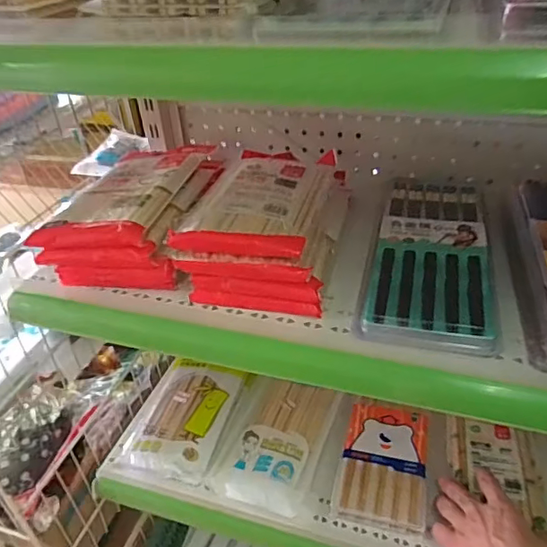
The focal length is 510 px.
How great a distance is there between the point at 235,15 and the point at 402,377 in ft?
1.004

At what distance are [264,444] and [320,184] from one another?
362 mm

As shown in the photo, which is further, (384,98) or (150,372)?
(150,372)

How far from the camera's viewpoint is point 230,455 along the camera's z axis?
69.3 cm

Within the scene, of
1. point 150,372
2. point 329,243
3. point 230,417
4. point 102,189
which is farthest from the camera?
point 150,372

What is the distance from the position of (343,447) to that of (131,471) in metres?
0.287

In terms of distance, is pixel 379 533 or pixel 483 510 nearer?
pixel 483 510

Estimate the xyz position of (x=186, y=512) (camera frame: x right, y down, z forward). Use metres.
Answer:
(-0.116, 0.316, 0.681)

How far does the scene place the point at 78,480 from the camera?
74.1 centimetres

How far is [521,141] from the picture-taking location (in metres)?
0.623

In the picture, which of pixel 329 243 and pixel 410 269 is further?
pixel 329 243

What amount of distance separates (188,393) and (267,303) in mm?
337

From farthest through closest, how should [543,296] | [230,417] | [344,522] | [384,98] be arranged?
[384,98] → [230,417] → [344,522] → [543,296]

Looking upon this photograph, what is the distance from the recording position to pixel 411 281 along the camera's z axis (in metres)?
0.461

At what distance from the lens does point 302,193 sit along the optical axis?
53.6 cm

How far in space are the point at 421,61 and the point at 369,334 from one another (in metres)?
0.499

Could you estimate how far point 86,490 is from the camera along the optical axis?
749 millimetres

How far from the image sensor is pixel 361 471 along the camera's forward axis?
2.208 feet

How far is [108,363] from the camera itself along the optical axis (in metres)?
1.029

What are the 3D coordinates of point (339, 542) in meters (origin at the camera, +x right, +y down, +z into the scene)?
(0.081, 0.330, 0.630)

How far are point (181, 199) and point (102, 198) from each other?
0.082 m

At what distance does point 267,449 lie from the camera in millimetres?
692

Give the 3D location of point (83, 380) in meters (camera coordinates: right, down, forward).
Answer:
(-0.381, 0.215, 1.033)
